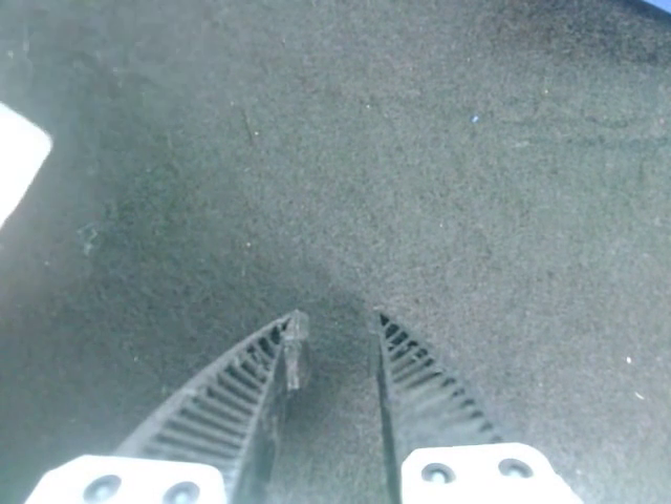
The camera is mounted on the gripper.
Checking the point at (344, 207) against the point at (254, 355), the one with less depth is the point at (254, 355).
The estimated depth of the point at (106, 395) from the camera is 13 centimetres.
The z-distance from the camera to the point at (578, 222) is 14 centimetres.
In camera coordinates, the point at (200, 209) has a depth of 15 centimetres.
The point at (200, 209) and the point at (578, 222) sit about 12 centimetres from each other.
